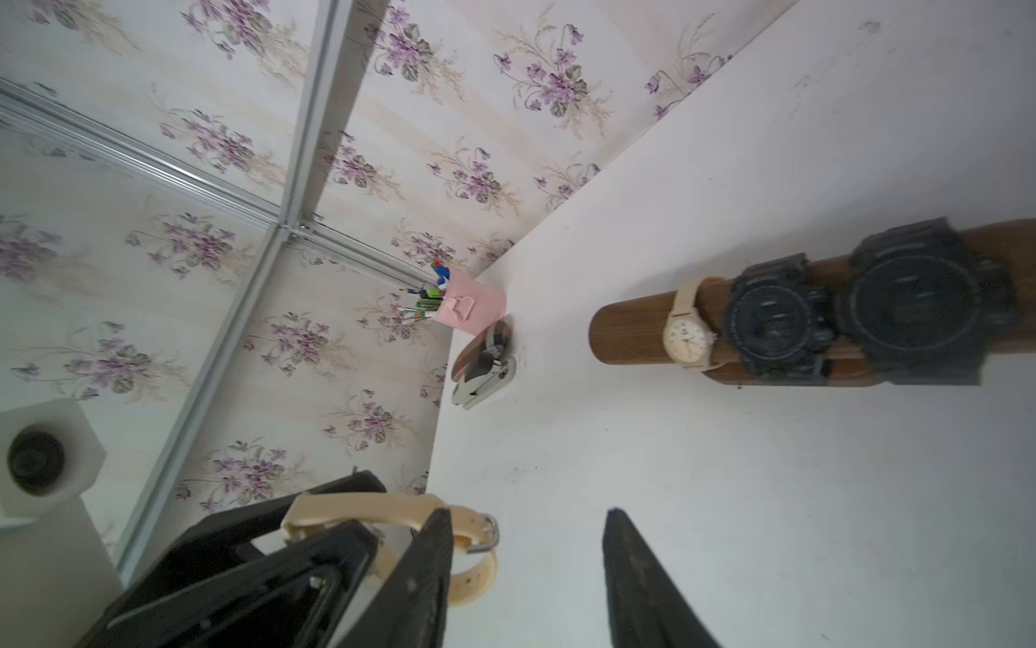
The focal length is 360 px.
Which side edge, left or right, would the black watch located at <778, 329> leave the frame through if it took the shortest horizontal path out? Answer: right
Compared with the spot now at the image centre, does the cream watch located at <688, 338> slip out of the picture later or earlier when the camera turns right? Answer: later
